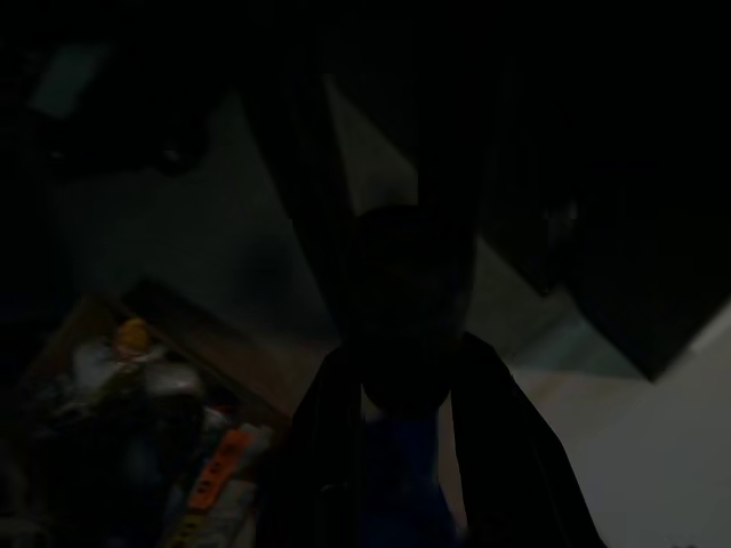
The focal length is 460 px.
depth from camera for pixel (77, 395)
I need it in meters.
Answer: Roughly 0.757 meters
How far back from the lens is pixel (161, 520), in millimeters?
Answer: Roughly 627 millimeters
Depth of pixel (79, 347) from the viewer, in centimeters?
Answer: Roughly 80.8 centimeters
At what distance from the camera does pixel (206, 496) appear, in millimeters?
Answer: Roughly 635 millimeters
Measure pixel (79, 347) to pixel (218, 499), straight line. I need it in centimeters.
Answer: Roughly 38.1 centimeters
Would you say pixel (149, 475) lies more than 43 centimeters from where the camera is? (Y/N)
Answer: Y
